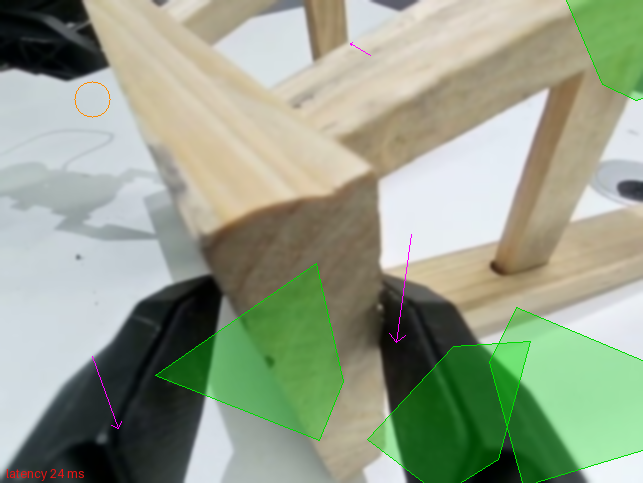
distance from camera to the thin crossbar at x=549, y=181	0.149 m.
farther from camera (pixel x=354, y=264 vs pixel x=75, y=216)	Pixel x=75, y=216.
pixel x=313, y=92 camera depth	0.089 m.
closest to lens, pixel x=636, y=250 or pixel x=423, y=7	Pixel x=423, y=7.
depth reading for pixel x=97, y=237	0.259 m.
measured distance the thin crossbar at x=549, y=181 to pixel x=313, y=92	0.111 m.
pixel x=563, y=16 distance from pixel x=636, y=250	0.167 m.
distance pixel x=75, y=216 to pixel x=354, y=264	0.294 m.
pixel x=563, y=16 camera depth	0.090 m.
